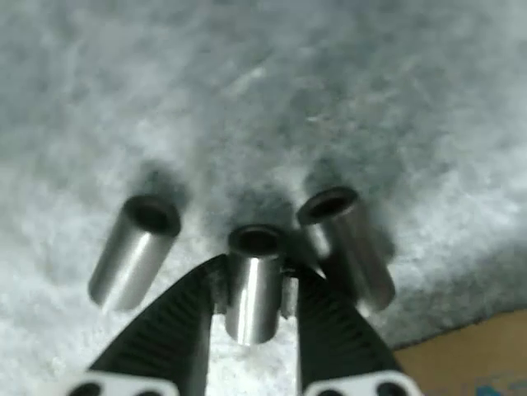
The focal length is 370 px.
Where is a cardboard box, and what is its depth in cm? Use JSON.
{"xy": [478, 359], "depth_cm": 11.2}
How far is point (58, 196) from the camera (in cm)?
11.3
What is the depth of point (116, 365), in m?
0.08
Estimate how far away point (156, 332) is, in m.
0.09
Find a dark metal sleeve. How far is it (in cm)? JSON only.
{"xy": [146, 227], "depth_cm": 10.3}
